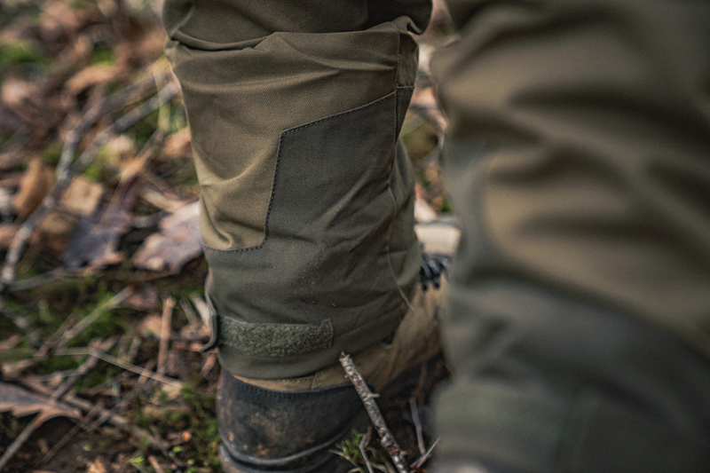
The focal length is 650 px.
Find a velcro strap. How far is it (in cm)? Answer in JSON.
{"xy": [274, 337], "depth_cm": 43.2}
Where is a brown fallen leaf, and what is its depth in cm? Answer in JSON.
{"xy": [102, 233], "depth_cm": 65.6}
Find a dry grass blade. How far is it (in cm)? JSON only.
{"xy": [94, 316], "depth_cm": 59.0}
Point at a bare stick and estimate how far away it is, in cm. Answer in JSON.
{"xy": [134, 368], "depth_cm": 54.9}
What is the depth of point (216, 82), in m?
0.407
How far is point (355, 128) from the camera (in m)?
0.411
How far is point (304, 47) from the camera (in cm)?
39.1
